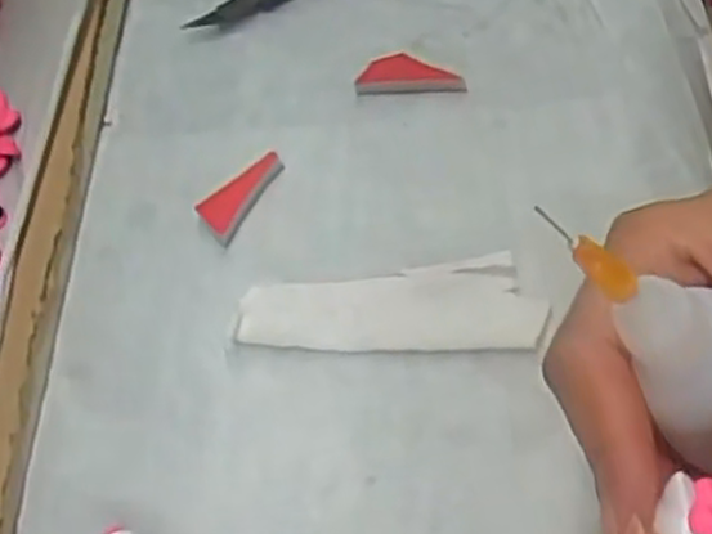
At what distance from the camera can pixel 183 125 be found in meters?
0.36

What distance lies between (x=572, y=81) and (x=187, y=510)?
0.613 feet

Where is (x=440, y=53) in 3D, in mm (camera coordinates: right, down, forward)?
(31, -78, 358)

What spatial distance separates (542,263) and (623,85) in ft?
0.26

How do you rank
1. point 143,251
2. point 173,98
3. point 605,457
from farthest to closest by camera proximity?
point 173,98 → point 143,251 → point 605,457

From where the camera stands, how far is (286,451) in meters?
0.29

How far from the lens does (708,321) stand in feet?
0.59

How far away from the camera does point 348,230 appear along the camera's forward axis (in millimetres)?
325

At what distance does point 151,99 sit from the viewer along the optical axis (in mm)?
377

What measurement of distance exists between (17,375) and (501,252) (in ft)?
0.48

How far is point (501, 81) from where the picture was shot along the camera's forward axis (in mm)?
344

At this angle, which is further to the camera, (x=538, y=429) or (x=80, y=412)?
(x=80, y=412)

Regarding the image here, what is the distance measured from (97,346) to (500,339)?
123 millimetres

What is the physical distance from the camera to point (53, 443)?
0.997 ft

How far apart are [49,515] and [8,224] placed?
0.316ft

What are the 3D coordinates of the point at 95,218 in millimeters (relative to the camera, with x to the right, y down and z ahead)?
(-87, -17, 350)

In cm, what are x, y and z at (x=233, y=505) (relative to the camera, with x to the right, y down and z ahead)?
(-3.2, 6.4, 28.1)

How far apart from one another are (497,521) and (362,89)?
16.2 cm

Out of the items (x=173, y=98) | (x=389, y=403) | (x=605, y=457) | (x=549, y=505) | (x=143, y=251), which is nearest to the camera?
(x=605, y=457)

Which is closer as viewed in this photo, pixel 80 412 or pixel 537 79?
pixel 80 412

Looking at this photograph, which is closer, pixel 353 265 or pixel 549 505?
pixel 549 505

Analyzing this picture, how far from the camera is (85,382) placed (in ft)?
1.02

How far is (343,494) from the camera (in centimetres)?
27.8
